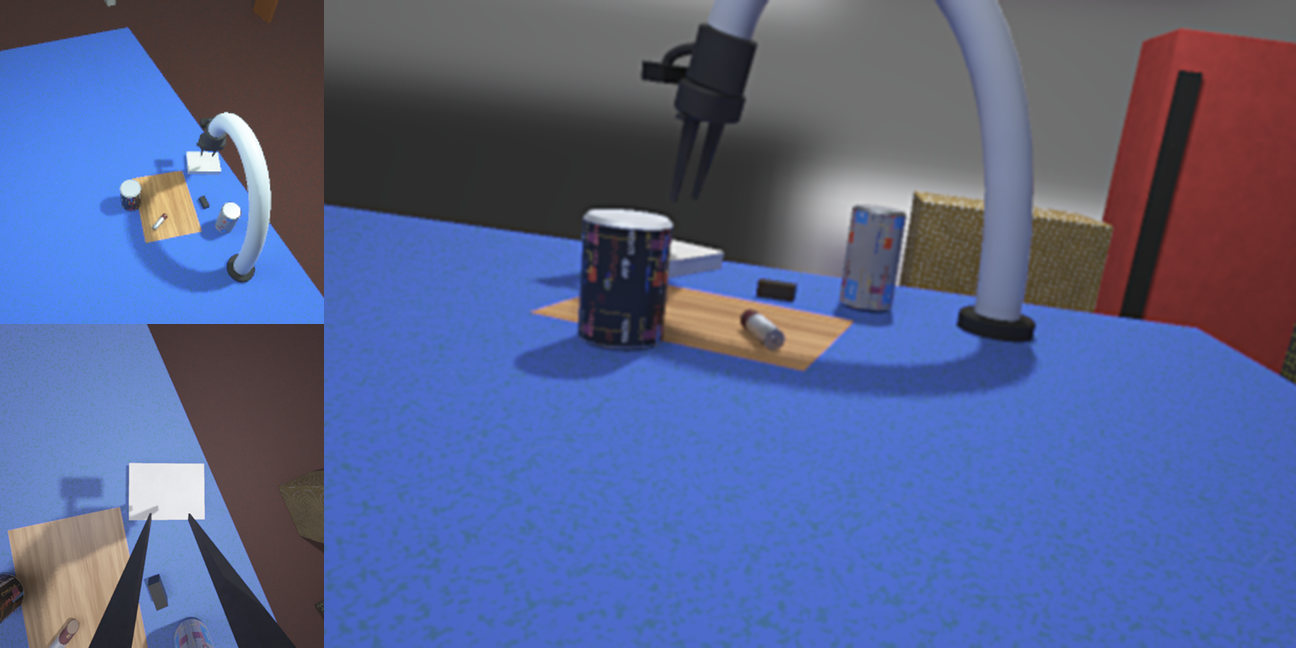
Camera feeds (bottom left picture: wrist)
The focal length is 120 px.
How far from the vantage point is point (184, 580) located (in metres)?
0.227

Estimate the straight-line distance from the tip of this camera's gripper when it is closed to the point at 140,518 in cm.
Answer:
8.4

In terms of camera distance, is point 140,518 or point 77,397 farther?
point 77,397

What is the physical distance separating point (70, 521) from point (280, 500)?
1.565m

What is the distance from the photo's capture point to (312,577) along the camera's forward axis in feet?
3.603

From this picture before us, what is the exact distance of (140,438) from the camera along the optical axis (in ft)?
0.755

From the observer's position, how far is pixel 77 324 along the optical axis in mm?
230

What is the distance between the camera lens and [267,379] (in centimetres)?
112.8

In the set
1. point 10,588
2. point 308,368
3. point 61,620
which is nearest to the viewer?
point 10,588

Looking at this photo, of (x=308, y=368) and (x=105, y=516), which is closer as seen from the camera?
(x=105, y=516)

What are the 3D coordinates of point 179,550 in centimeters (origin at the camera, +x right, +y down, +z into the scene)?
(3.3, 12.6, 22.8)

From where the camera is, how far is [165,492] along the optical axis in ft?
0.675

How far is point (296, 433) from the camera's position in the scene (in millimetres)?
1127

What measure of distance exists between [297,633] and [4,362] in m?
2.389

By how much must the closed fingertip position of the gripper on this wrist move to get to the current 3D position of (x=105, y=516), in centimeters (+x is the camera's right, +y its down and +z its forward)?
(-11.7, 2.3, 8.7)

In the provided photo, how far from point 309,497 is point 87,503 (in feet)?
4.787

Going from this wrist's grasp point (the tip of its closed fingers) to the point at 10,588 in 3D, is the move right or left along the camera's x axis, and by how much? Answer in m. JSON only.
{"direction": "left", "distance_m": 0.262}

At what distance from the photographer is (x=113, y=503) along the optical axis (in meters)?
0.225

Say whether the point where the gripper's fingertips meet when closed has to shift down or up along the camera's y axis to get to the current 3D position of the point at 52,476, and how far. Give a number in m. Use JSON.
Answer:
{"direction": "up", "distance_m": 0.053}

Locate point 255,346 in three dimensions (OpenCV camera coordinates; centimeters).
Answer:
(90.5, -134.8, 113.1)

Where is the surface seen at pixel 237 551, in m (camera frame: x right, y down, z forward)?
(0.151, 0.130, 0.233)

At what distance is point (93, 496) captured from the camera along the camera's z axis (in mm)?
223

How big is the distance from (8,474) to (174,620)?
41.7 centimetres

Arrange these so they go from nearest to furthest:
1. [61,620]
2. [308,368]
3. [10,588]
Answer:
[10,588]
[61,620]
[308,368]

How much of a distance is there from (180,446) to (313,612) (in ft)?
6.734

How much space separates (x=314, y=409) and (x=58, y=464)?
2049 mm
